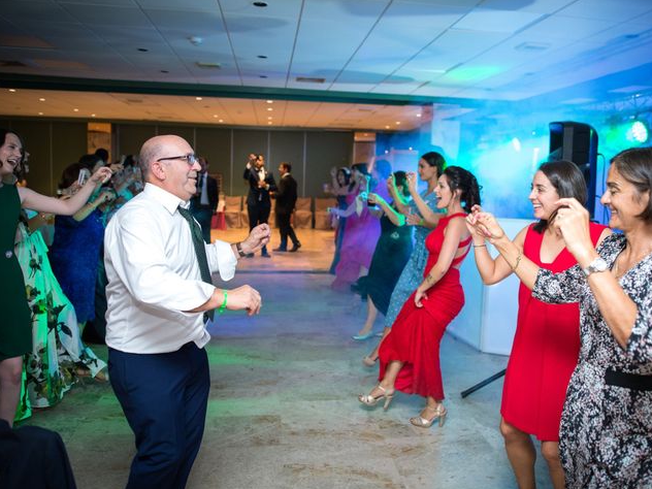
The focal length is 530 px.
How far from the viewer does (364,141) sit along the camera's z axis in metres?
16.7

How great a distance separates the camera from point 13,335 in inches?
103

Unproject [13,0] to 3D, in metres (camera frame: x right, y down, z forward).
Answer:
(-2.85, -2.23, 4.86)

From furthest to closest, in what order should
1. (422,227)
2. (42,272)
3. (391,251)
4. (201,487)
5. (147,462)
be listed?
(391,251), (422,227), (42,272), (201,487), (147,462)

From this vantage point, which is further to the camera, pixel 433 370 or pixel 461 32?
pixel 461 32

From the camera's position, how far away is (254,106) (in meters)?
12.0

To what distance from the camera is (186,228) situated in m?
2.00

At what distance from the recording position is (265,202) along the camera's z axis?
9.45m

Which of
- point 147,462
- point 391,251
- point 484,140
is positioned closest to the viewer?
point 147,462

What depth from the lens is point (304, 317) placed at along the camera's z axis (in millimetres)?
5516

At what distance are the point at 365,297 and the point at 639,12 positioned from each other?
3.73 m

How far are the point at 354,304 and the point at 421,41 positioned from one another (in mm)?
2993

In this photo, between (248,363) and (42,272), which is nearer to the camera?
(42,272)

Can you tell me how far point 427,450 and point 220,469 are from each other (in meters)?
1.10

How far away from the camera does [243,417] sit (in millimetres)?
3174

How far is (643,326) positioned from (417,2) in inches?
158

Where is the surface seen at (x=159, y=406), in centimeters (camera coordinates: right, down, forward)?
(-58, 57, 186)

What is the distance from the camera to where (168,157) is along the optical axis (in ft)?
6.40

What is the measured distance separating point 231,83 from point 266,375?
6.38 m

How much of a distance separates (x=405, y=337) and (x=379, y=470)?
2.64 feet

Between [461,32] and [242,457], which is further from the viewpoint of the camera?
[461,32]

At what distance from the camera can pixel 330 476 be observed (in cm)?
256

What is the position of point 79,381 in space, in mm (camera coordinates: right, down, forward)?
(-1689, 939, 3652)
